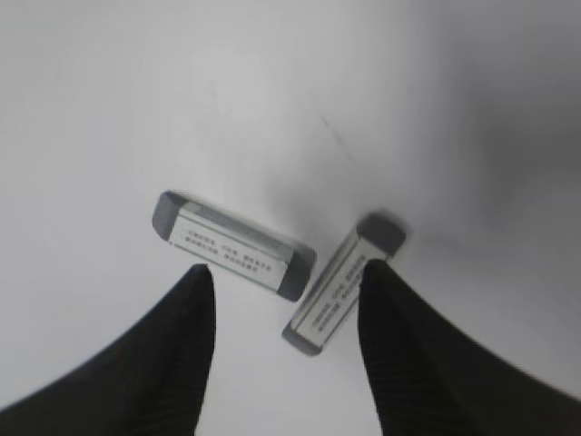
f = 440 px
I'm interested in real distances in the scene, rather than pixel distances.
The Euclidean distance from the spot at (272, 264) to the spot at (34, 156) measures 0.102 metres.
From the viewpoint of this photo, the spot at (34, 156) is 0.174 metres away.
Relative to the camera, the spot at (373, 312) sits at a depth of 0.103 metres.
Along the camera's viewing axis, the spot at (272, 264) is 0.162 metres out.
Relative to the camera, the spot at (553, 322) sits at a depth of 0.165 metres.
